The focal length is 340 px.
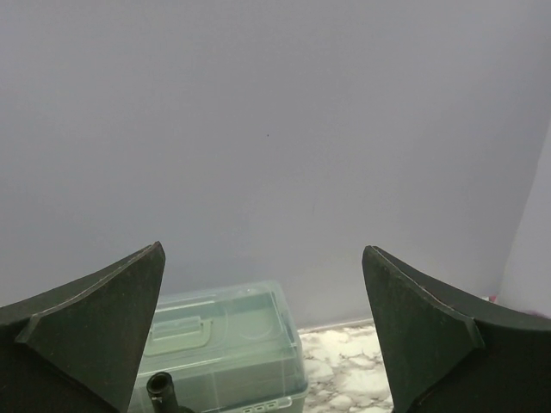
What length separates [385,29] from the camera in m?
0.591

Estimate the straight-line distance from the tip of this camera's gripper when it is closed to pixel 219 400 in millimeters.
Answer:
490

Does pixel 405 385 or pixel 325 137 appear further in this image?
pixel 325 137

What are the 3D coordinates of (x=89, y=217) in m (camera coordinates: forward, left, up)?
(0.636, 0.359, -0.012)

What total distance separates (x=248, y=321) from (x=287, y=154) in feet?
1.043

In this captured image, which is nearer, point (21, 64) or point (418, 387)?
point (418, 387)

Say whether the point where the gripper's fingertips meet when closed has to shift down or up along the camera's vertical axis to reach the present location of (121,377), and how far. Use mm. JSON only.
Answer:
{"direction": "down", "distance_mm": 35}

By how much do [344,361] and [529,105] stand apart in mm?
682

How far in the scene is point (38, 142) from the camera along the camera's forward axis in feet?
1.852

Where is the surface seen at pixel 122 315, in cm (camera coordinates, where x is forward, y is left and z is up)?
(10.8, 5.0, -3.4)

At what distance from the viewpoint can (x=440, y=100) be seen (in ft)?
2.187

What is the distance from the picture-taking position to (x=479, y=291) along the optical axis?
3.017 feet

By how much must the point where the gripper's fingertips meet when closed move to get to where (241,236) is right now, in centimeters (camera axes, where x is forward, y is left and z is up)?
(56.5, 7.1, -3.5)

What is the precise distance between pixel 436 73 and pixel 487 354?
698mm

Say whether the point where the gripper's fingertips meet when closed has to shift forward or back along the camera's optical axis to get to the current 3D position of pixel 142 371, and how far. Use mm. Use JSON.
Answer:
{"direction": "forward", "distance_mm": 353}

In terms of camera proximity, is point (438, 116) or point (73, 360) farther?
point (438, 116)

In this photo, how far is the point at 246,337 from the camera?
555mm

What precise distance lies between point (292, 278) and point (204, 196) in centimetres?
28.3

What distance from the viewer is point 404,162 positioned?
71.0 centimetres

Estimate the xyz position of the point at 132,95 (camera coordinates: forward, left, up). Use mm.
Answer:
(561, 245, 192)

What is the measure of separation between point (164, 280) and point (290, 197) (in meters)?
0.324

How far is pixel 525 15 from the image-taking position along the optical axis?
0.626m

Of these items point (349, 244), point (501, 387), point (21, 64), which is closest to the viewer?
point (501, 387)

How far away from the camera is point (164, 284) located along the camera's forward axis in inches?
28.65

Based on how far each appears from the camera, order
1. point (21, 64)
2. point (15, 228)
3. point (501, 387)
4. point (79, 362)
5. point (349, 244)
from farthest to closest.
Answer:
point (349, 244)
point (15, 228)
point (21, 64)
point (79, 362)
point (501, 387)

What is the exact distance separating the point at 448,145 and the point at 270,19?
0.443m

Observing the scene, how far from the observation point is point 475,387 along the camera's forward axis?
6.9 cm
